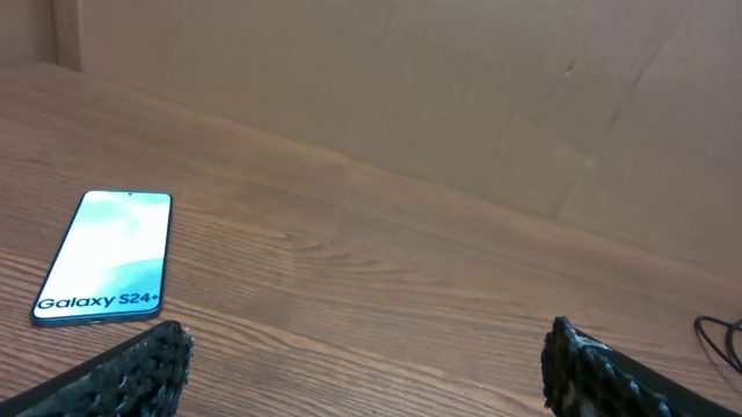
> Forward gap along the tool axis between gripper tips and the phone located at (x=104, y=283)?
6.0 inches.
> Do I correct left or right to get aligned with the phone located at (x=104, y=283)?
Left.
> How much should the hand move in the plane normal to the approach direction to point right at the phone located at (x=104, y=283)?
Left by 7.8 inches, down by 3.9 inches.
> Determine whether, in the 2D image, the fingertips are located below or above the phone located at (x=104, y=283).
Below.
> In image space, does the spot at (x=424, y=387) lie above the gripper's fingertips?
No.
